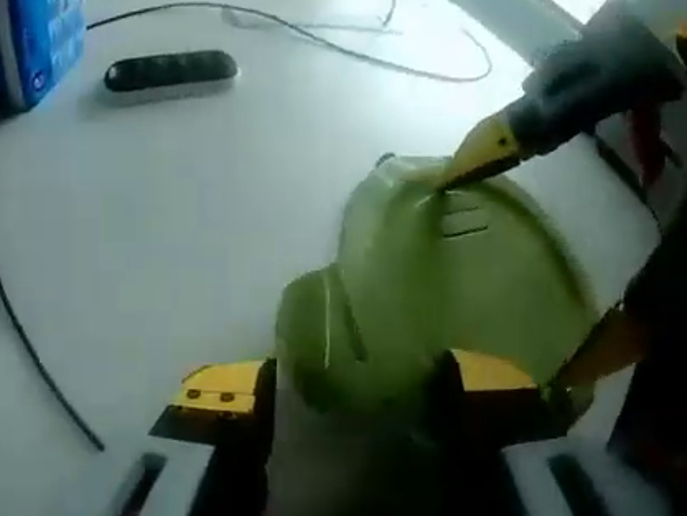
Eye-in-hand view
I'd like to know the distance between the point at (584,201) and the point at (336,361). In centimetres, please. The distance is about 47cm.
Is it the case that the point at (394,17) lies farther from the camera than the point at (336,361)? Reply YES or NO. YES.
the point at (584,201) further than 27cm from cam
Reply YES or NO. YES.
Estimate the extra distance from the camera to the point at (78,117) compared with the point at (88,269). In centimetres, please. About 4cm further away.
Find the depth of the point at (163,389). In centimetres, please. Close to 15cm.
Depth reading at the point at (350,84)? In centimetres, please. About 33cm.
How far apart are the point at (394,17) and the point at (163,389) in real space, point to point? In centimetres, please. About 63cm, straight-line.
